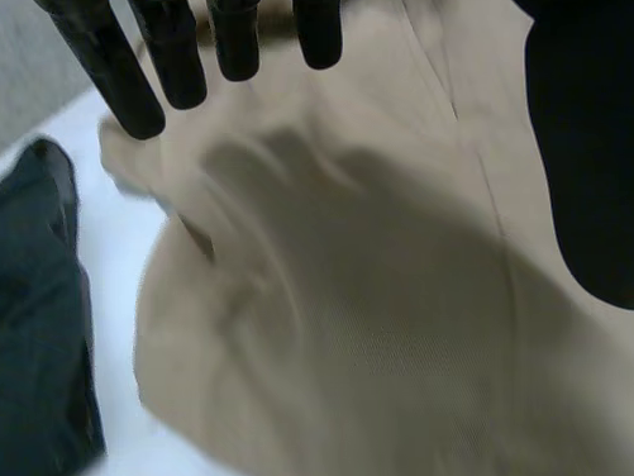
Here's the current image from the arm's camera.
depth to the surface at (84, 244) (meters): 0.36
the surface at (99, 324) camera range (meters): 0.29
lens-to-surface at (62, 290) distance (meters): 0.31
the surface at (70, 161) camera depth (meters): 0.48
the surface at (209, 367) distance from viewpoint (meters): 0.22
